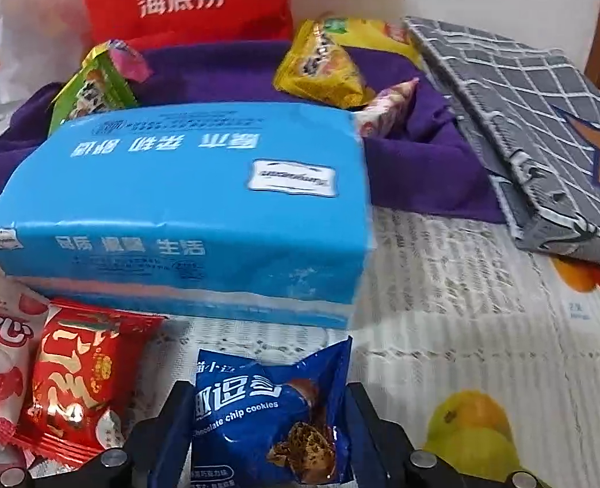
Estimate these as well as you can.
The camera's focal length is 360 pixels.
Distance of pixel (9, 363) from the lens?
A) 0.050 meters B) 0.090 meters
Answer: B)
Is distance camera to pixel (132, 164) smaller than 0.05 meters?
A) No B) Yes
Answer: A)
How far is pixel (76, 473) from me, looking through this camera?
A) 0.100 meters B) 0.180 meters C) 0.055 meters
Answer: C)
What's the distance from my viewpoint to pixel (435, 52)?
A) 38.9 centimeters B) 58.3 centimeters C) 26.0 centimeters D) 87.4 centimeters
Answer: C)
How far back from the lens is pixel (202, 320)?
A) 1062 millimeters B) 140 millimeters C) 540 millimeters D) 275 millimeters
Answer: B)
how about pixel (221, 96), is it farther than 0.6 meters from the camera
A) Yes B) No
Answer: B)
